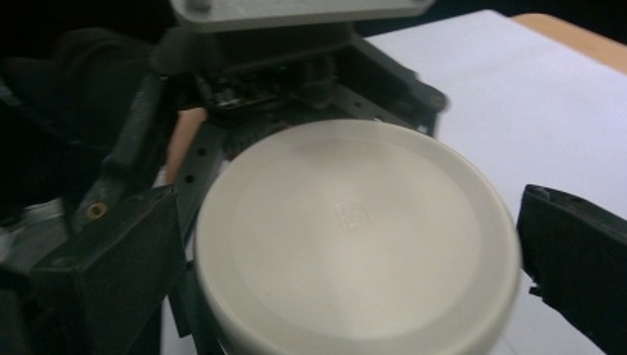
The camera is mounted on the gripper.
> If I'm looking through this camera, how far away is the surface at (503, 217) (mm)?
Approximately 78 mm.
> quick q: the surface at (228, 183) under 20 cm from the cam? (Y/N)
Y.
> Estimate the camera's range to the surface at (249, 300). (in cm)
Approximately 6.6 cm.
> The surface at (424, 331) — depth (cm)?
Approximately 6.2 cm.
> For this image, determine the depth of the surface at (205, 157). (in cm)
Approximately 12.0 cm.
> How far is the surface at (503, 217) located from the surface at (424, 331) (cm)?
Approximately 3.5 cm.
